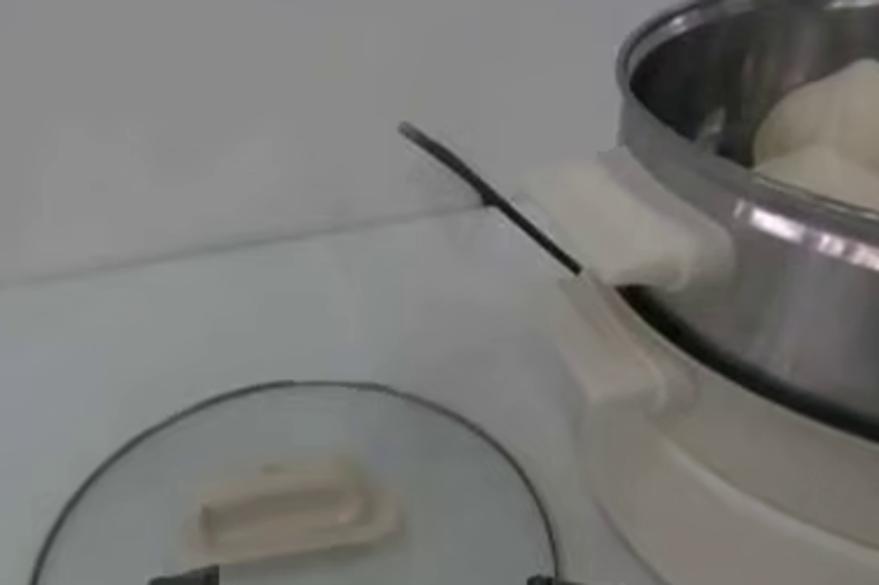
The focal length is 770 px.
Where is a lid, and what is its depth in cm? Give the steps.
Position in the image: (343, 469)
Edges: (56, 528), (546, 514)
Apparent size = sqrt((546 - 56)**2 + (528 - 514)**2) = 490 px
Real size ~ 27.8 cm
Distance = focal length * real size / apparent size = 770 * 27.8 / 490 = 43.7 cm
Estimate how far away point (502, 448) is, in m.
0.46
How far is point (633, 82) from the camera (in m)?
0.33
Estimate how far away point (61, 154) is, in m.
0.58
